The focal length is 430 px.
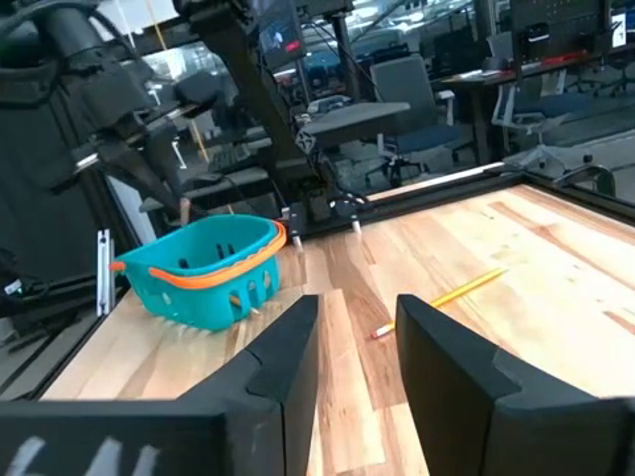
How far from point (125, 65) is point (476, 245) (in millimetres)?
461

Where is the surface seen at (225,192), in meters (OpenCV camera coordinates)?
(-0.254, -0.126, 1.188)

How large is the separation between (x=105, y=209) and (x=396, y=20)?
3.29 m

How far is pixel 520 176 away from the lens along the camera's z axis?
771 mm

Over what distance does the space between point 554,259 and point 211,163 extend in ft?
3.67

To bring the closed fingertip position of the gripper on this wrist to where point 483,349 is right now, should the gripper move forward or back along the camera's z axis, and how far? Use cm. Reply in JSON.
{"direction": "back", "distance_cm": 3.5}

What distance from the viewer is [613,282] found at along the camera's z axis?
41.9cm

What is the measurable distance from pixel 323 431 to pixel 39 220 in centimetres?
281.4

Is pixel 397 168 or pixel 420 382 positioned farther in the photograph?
pixel 397 168

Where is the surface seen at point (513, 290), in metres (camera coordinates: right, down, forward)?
(0.209, 0.056, 0.452)

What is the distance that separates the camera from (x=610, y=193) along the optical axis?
0.63 meters

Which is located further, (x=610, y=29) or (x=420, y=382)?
(x=610, y=29)

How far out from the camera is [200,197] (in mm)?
1179

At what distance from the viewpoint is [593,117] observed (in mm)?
3566

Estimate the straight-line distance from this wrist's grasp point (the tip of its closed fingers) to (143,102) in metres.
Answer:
0.34

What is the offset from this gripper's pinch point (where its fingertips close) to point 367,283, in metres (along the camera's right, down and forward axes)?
(0.053, 0.040, 0.441)

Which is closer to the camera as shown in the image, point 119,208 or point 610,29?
point 119,208

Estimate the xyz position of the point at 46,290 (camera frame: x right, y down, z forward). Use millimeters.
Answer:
(-524, 102, 826)

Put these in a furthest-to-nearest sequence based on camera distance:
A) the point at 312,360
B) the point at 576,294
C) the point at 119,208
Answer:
the point at 119,208 > the point at 576,294 > the point at 312,360

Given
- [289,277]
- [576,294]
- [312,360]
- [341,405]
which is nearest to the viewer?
[312,360]

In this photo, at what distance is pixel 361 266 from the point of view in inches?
23.65

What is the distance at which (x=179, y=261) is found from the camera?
0.66 metres

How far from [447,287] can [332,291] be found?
5.71 inches

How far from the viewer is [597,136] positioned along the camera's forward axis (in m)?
3.46

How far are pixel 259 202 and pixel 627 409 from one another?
3.928 feet

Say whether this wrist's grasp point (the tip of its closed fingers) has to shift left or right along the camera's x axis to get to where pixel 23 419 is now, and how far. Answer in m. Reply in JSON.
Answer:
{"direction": "left", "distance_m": 0.035}

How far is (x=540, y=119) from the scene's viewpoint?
3.33m
